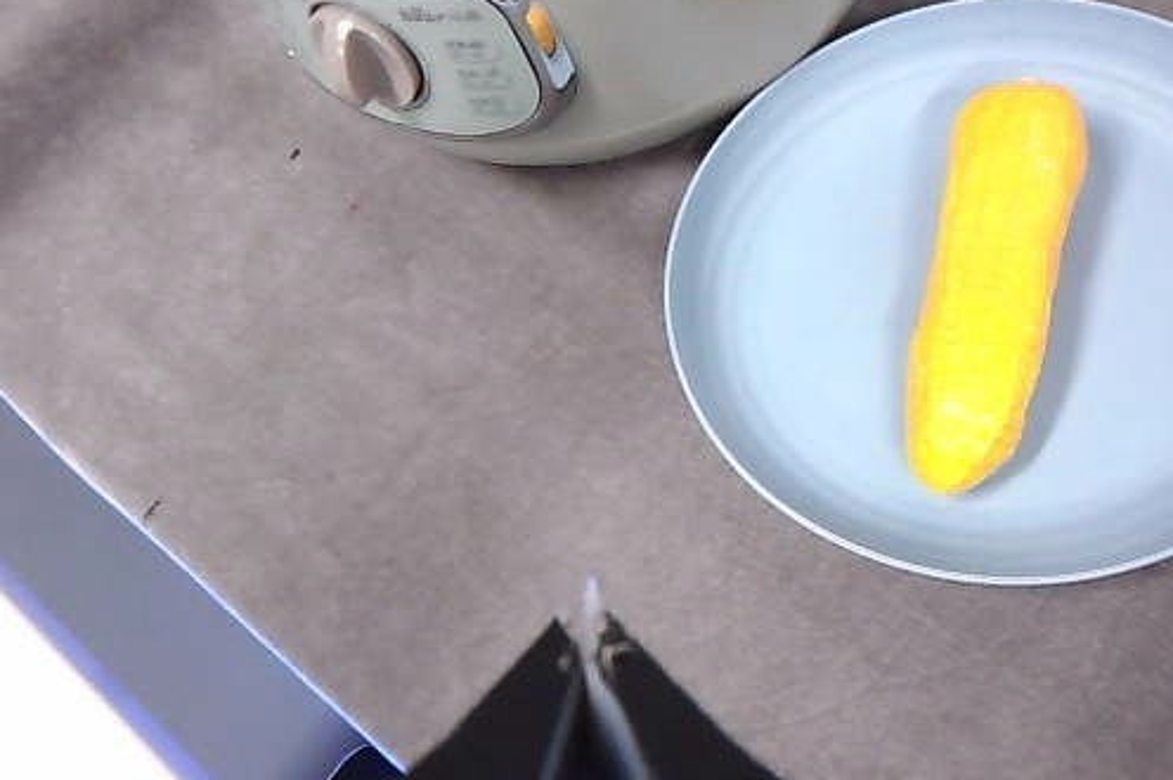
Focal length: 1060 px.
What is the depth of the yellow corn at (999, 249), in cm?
32.5
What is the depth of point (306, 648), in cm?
36.5
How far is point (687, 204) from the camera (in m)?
0.36
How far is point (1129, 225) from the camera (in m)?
0.34
